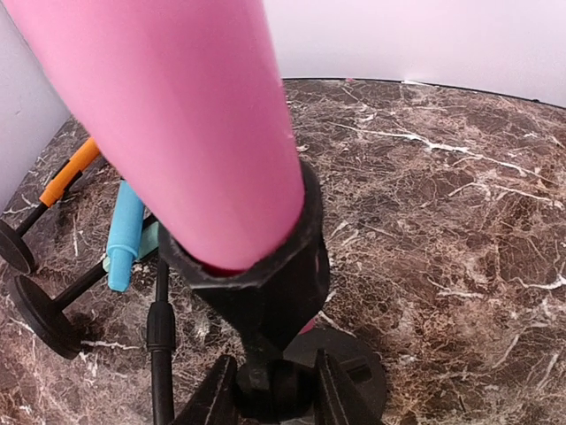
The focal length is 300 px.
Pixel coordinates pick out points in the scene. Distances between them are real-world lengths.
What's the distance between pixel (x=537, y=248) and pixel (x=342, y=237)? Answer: 224 mm
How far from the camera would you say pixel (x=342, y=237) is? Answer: 305 mm
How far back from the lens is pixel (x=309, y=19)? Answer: 418 mm
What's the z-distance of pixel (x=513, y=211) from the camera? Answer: 272 mm
